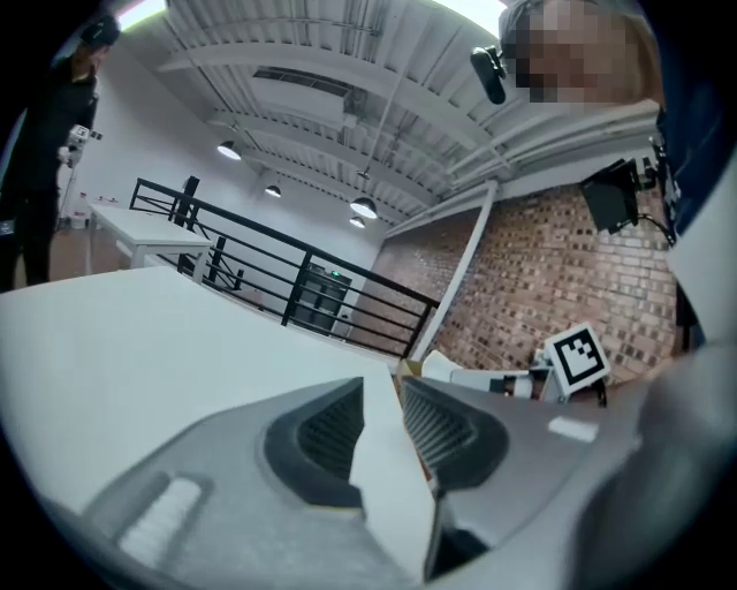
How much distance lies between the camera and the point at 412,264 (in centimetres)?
297.7

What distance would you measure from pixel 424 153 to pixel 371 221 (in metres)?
3.148

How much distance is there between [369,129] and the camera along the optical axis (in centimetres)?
170.4

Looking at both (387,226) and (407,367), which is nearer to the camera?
(407,367)

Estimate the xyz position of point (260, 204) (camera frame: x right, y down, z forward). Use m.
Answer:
(-3.242, -2.520, 4.213)

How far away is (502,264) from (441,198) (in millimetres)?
2297

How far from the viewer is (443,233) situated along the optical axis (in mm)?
2407

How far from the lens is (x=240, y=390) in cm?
19.7

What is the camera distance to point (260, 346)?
0.315 meters

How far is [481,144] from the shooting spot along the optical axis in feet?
3.912

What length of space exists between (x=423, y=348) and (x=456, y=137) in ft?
7.068

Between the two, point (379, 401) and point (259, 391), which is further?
point (379, 401)

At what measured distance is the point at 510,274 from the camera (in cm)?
116.5

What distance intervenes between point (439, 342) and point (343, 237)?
13.348 ft

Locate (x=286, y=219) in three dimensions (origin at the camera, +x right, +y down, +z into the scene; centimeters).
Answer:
(-247.0, -205.4, 444.9)

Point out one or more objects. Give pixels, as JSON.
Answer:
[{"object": "bare table", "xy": [139, 347]}]

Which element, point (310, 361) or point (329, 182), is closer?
point (310, 361)

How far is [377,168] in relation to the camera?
267.5cm
